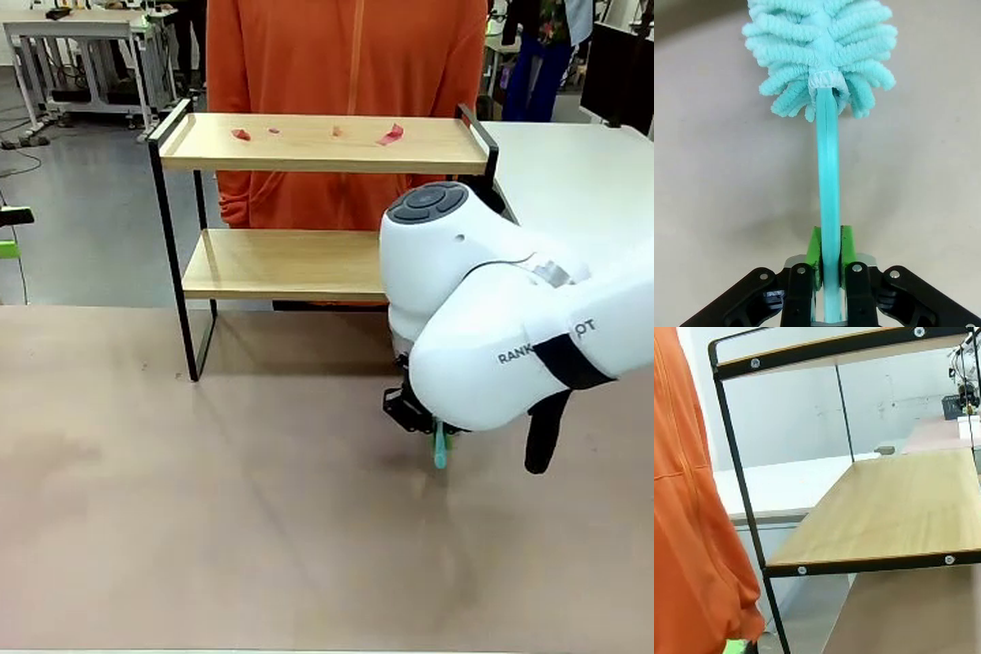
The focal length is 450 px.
pixel <714, 452> depth value: 2069 millimeters
distance pixel <900, 589> to the shelf located at <878, 510>: 199 millimeters
distance from camera to the shelf located at <878, 510>: 475 millimeters
depth of pixel <836, 495>: 560 millimeters
pixel <900, 589> or pixel <758, 382> nearer camera: pixel <900, 589>
camera-to-pixel <681, 491> distance: 629 millimeters
